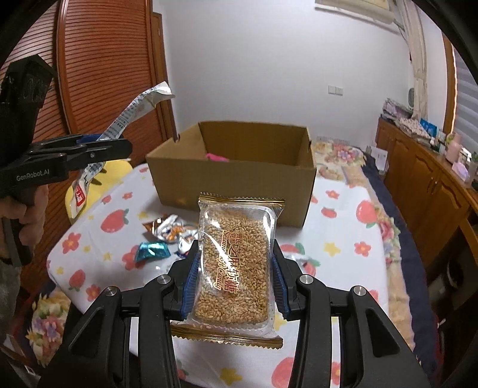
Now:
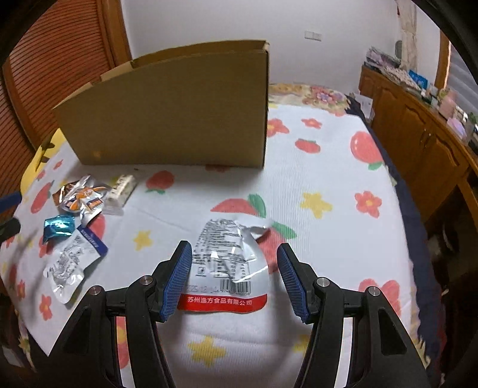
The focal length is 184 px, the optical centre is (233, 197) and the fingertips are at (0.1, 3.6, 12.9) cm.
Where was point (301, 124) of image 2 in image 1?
[325, 195]
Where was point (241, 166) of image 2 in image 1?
[290, 226]
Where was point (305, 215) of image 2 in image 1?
[325, 254]
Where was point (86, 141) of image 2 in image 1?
[172, 188]
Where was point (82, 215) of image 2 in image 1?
[180, 245]
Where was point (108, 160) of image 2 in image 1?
[190, 206]
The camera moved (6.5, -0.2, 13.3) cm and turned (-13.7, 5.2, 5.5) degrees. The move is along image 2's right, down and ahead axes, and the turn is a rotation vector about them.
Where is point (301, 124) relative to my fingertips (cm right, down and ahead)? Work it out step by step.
In image 1: (325, 195)
Lens distortion: too large to triangulate
Depth: about 25.4 cm
Right of the camera: about 10.5 cm
Down from the camera: about -11.3 cm
From the fingertips = (right, down, depth) - fingertips = (10.5, -11.3, 25.4) - (0.1, 3.6, 12.9) = (10.4, -14.9, 12.5) cm
Would the fingertips close on that exact spot? no
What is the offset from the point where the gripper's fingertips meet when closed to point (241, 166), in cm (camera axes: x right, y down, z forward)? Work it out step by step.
In image 1: (290, 226)
Lens distortion: too large to triangulate
Depth: about 19.7 cm
Right of the camera = (x - centre x) * depth / focal length = (241 - 233) * 19.7 / 184 = 0.9 cm
Down from the camera = (y - centre y) * depth / focal length = (166 - 197) * 19.7 / 184 = -3.3 cm
From the fingertips = (right, down, depth) - fingertips = (0.9, -3.3, 19.7) - (0.1, 3.6, 12.9) = (0.8, -6.9, 6.8) cm
Would the fingertips close on that exact spot? no
